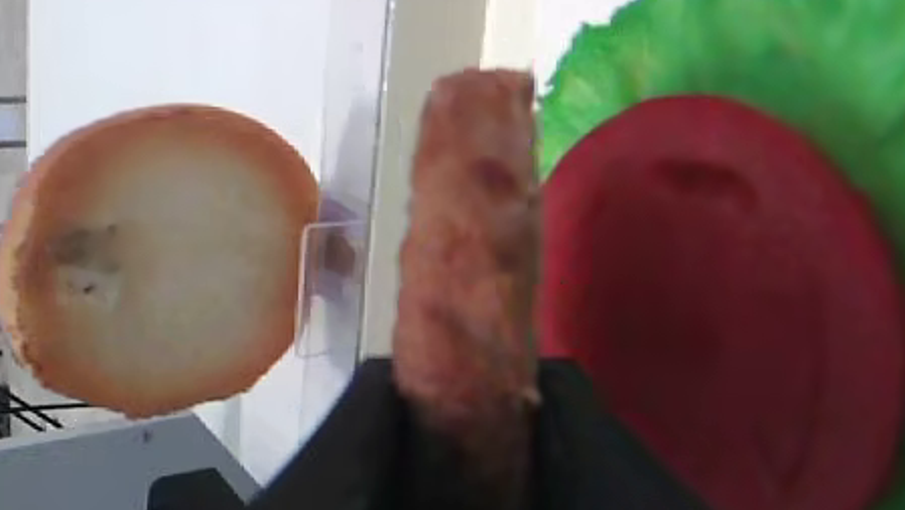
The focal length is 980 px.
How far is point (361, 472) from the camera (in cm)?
8.9
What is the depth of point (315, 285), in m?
0.296
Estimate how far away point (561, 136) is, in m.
0.196
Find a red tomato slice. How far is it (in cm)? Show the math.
Pixel: (720, 291)
Edge pixels: (570, 150), (896, 451)
Apparent span = sqrt((896 - 570)^2 + (451 - 150)^2) = 444 px
Physical span ≈ 7.4 cm
Depth = focal length * physical span / apparent span = 980 * 7.4 / 444 = 16.3 cm
